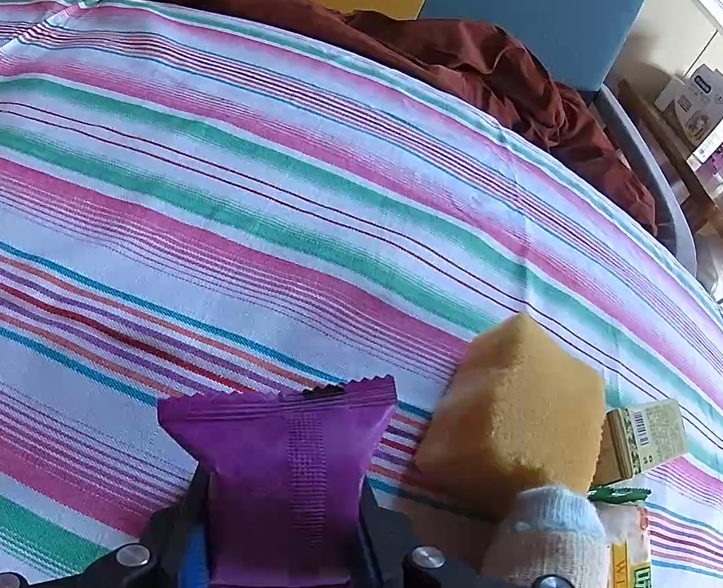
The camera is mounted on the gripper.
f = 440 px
I'm wondering how far the white-and-blue sock at pixel column 550, row 538 is from the small green-yellow carton at pixel column 646, row 439.
A: 3.2 centimetres B: 5.5 centimetres C: 9.2 centimetres D: 15.6 centimetres
-> C
What's the range from the camera to the small green-yellow carton at pixel column 646, row 439?
A: 9.3 centimetres B: 15.4 centimetres
-> B
Depth of the white-and-blue sock at pixel column 550, row 538 from the viewer?
A: 6.2 centimetres B: 9.9 centimetres
-> B
Distance between the point at column 532, row 452 and the point at column 345, row 574 please
A: 3.3 centimetres B: 6.8 centimetres
-> B
Okay, the point at column 10, row 315 versus the point at column 622, row 395: which one's closer to the camera?
A: the point at column 10, row 315 B: the point at column 622, row 395
-> A
Estimate the distance from the camera to the yellow sponge block at pixel column 515, row 410.
A: 58.2 centimetres B: 12.5 centimetres C: 26.9 centimetres D: 125.7 centimetres
-> B
the depth at the point at column 409, row 479?
A: 6.8 centimetres B: 13.5 centimetres
-> B
Estimate the camera's range to the point at column 532, row 452.
A: 27.8 centimetres B: 12.0 centimetres C: 7.8 centimetres D: 18.2 centimetres
-> B
